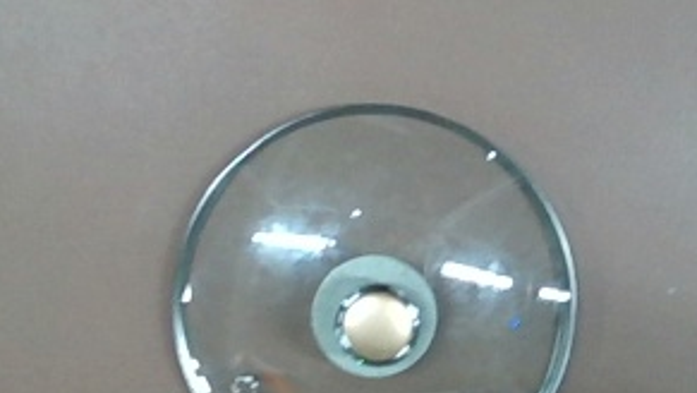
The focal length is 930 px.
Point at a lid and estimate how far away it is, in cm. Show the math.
Pixel: (377, 286)
Edge pixels: (181, 264), (569, 342)
Size in the image = √((569 - 181)² + (342 - 264)²) = 396 px
Actual size ≈ 23.7 cm
Depth = focal length · actual size / size in the image = 930 · 23.7 / 396 = 55.7 cm
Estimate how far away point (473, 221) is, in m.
0.557
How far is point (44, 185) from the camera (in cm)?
56.7
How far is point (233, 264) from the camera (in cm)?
56.2
